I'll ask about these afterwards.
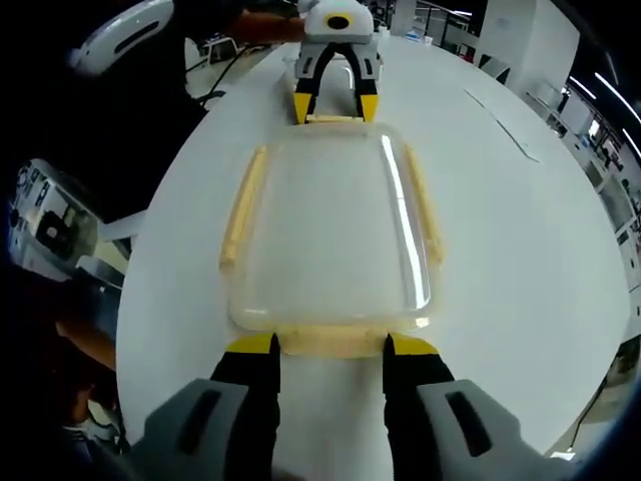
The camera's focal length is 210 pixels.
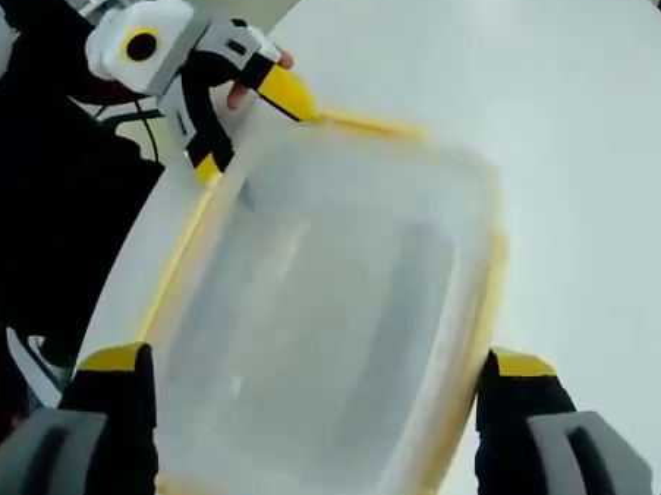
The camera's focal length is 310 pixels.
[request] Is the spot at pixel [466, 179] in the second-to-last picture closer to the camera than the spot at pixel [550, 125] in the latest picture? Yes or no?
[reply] yes
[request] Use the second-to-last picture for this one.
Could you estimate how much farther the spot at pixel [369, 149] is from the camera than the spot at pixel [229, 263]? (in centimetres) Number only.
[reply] 6.1
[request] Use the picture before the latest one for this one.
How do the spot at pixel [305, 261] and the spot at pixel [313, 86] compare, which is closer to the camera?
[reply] spot at pixel [305, 261]
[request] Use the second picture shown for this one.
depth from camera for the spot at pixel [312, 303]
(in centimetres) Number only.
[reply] 20.0
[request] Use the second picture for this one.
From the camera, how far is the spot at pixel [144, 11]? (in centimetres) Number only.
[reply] 13.2
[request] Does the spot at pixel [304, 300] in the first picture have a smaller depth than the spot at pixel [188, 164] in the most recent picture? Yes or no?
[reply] yes
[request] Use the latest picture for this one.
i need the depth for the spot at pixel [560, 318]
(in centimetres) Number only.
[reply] 16.6
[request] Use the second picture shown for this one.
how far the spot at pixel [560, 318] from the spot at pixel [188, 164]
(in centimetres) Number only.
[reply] 33.7
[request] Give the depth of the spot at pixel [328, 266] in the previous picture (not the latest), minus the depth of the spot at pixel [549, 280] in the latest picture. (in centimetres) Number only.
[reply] -3.1
